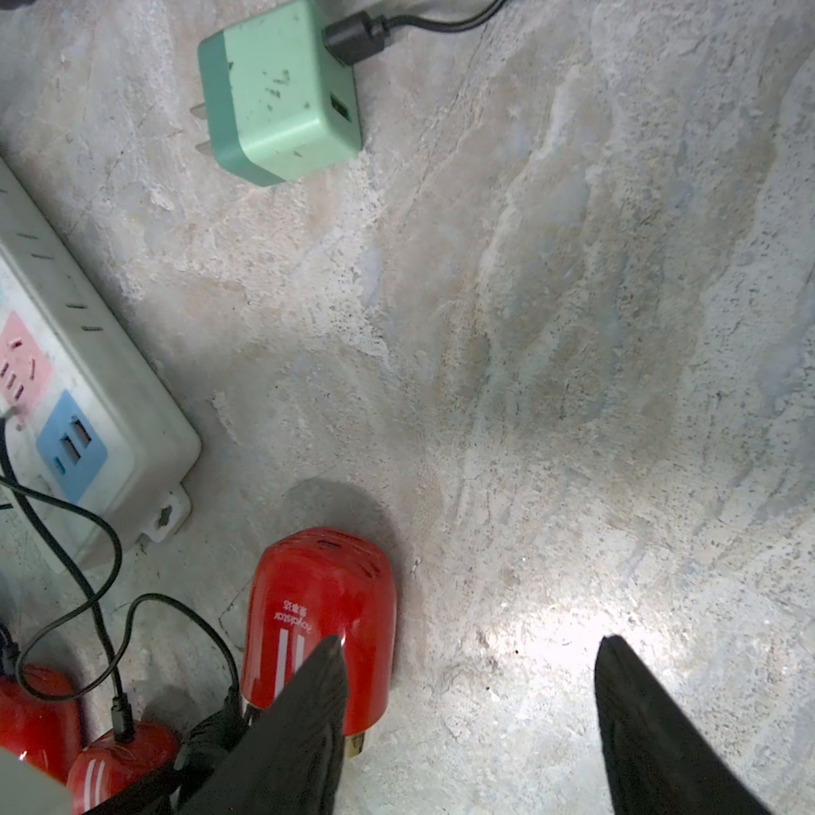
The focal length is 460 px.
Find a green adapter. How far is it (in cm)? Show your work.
Pixel: (278, 89)
Endpoints: (207, 125), (350, 66)
Size in the image = √((350 − 207)² + (125 − 66)²) = 155 px
Physical size ≈ 5.2 cm
Depth = focal length × physical size / size in the image = 460 × 5.2 / 155 = 15.4 cm
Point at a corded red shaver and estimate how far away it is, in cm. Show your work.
Pixel: (323, 581)
Endpoints: (247, 632), (392, 647)
Size in the image = √((392 − 247)² + (647 − 632)²) = 146 px
Physical size ≈ 5.1 cm
Depth = focal length × physical size / size in the image = 460 × 5.1 / 146 = 16.1 cm
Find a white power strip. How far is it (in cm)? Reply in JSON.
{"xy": [101, 434], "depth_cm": 18.1}
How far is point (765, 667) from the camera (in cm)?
14.1
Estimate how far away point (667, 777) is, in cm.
6.2
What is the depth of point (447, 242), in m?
0.16
